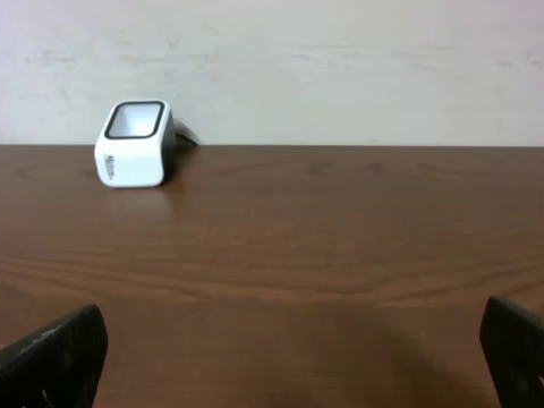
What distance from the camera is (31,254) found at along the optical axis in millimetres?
396

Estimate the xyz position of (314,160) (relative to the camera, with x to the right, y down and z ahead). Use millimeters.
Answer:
(64, -65, 551)

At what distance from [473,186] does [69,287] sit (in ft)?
1.56

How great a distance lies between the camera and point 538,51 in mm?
503

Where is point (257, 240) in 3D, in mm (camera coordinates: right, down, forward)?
(-15, 39, 393)

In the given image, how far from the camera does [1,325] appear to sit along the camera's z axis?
0.32 m

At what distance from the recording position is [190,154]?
0.59m

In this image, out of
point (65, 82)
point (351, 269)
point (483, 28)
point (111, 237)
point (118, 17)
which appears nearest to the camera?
point (351, 269)

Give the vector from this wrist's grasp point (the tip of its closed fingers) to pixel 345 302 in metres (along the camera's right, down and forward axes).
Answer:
(0.059, 0.050, 0.219)

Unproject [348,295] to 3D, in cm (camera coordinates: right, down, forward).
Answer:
(6.7, 8.0, 32.0)

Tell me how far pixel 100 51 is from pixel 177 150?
0.606 ft

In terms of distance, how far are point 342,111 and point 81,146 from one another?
0.45m

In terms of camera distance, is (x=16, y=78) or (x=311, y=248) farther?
(x=16, y=78)

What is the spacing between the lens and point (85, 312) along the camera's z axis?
8.7 centimetres

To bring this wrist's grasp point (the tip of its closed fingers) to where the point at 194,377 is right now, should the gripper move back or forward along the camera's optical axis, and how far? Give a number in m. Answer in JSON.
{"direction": "forward", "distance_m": 0.168}

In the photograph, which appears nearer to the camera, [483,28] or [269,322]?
[269,322]

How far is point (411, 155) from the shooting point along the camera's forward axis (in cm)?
54.9

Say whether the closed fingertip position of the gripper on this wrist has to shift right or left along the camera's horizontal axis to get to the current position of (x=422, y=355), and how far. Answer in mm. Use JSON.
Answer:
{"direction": "right", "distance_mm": 107}

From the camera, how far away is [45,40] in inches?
22.37

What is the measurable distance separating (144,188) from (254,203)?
159mm

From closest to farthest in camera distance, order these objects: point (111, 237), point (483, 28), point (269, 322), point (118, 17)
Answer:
1. point (269, 322)
2. point (111, 237)
3. point (483, 28)
4. point (118, 17)

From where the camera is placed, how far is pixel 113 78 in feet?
1.93

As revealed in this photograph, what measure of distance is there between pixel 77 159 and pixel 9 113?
0.16 m

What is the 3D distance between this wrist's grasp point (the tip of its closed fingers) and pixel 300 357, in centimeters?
19.4

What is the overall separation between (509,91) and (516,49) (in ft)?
0.20

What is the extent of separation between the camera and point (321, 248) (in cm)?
37.6

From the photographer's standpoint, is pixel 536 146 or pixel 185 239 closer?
pixel 185 239
